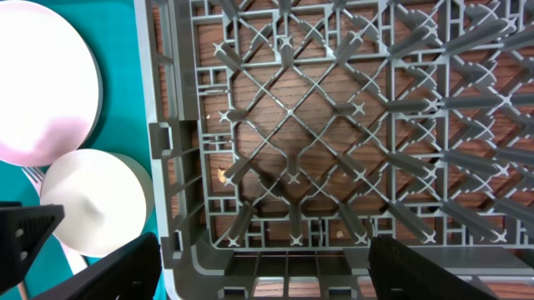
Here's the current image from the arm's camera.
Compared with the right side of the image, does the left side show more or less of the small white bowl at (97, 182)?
more
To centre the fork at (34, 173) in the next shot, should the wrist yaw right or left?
left
